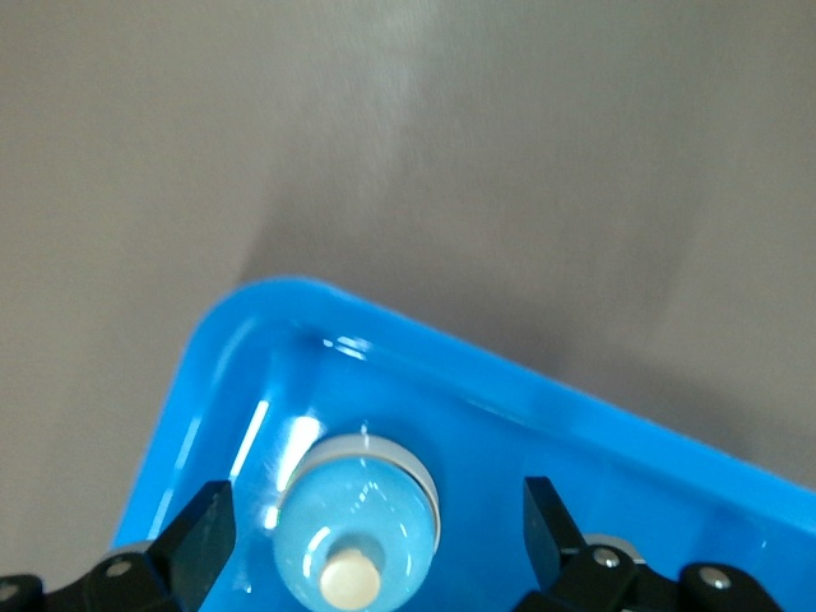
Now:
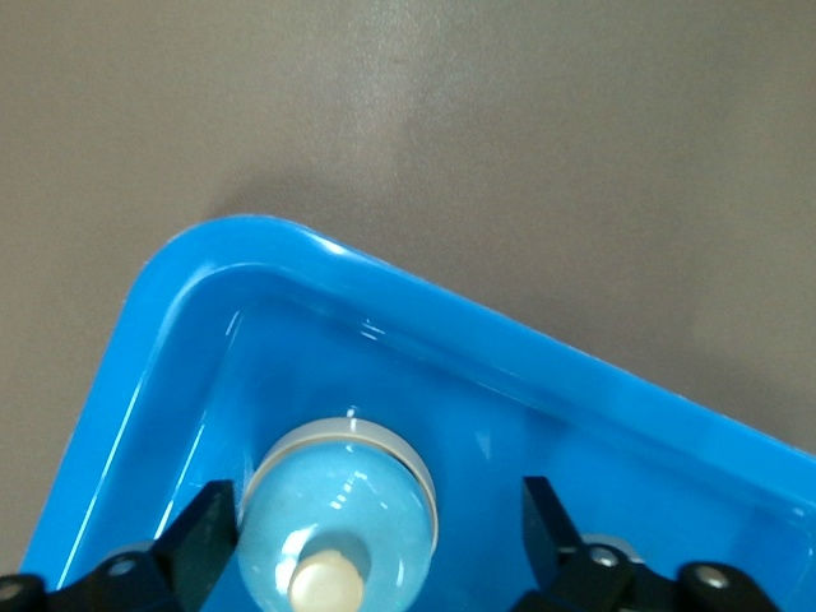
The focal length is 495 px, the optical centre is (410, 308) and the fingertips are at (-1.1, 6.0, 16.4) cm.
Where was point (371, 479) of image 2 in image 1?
[382, 488]
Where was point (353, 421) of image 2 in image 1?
[367, 438]
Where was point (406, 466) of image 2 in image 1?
[411, 475]
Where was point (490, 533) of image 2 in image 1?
[486, 527]
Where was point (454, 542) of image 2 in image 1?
[454, 535]
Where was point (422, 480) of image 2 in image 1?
[425, 485]
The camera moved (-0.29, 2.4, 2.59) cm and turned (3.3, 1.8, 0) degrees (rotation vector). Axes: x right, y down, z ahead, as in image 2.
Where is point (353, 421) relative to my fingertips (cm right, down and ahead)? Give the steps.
In image 1: (367, 438)
Lens distortion: small
Without the rotation = (367, 438) rotated by (-3.3, -1.8, 0) degrees = (350, 469)
Parallax in y = 469 - 421 = 48 px
Pixels from centre = 469 - 308 = 161 px
Depth = (focal length · move down - pixels from centre · move ahead) / parallax = (495 · 2.4 - 161 · 2.59) / 48 = (1188 - 416.99) / 48 = 771.01 / 48 = 16.1 cm
Right of the camera = (x - centre x) · depth / focal length = (353 - 410) · 16.1 / 495 = -1.9 cm
Down from the camera = (y - centre y) · depth / focal length = (421 - 308) · 16.1 / 495 = 3.7 cm
Offset = (right, down, depth) - fingertips = (-1.9, 3.7, 16.1) - (-1.1, 6.0, 16.4) = (-0.8, -2.3, -0.3) cm
Would the fingertips close on that exact spot? no
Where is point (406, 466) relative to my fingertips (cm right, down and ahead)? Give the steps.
In image 1: (411, 475)
Lens distortion: small
Without the rotation = (411, 475) rotated by (-3.3, -1.8, 0) degrees = (395, 508)
Parallax in y = 508 - 466 = 42 px
Pixels from centre = 508 - 308 = 200 px
Depth = (focal length · move down - pixels from centre · move ahead) / parallax = (495 · 2.4 - 200 · 2.59) / 42 = (1188 - 518) / 42 = 670 / 42 = 16.0 cm
Right of the camera = (x - centre x) · depth / focal length = (406 - 410) · 16.0 / 495 = -0.1 cm
Down from the camera = (y - centre y) · depth / focal length = (466 - 308) · 16.0 / 495 = 5.1 cm
Offset = (right, down, depth) - fingertips = (-0.1, 5.1, 16.0) - (-1.1, 6.0, 16.4) = (1.0, -0.9, -0.4) cm
Would the fingertips close on that exact spot? yes
